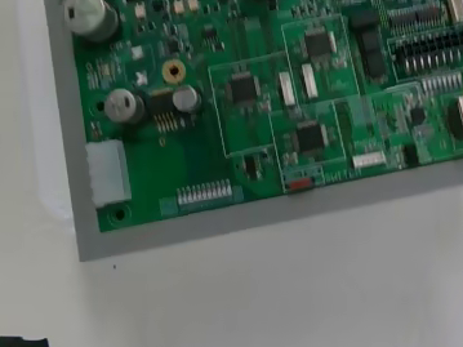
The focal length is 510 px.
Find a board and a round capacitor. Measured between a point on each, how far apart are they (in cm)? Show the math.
Board: pixel (294, 87), depth ≈ 20.4 cm
Round capacitor: pixel (84, 12), depth ≈ 19.8 cm
Gap across the image ≈ 8.8 cm
Depth gap = 20.4 − 19.8 = 0.6 cm
Distance = √(gap across the image² + depth gap²) = √(8.8² + 0.6²) = 8.8 cm
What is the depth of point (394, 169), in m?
0.197
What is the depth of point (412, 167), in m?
0.197
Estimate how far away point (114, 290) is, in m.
0.340
